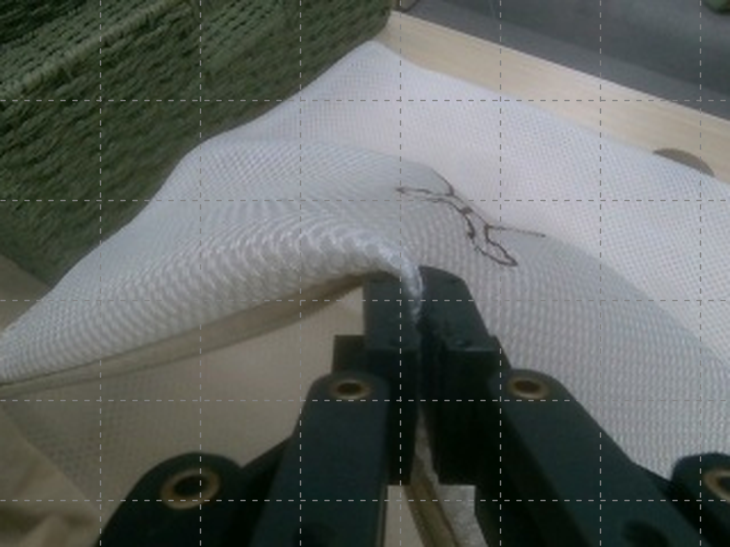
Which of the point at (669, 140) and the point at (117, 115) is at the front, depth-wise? point at (117, 115)
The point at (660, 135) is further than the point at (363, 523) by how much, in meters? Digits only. 0.336
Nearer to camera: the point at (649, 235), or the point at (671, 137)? point at (649, 235)
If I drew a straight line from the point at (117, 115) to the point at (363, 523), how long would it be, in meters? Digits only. 0.271
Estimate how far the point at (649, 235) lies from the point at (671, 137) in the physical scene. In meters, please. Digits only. 0.120
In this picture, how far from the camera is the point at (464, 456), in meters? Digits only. 0.079
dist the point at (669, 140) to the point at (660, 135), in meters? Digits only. 0.007
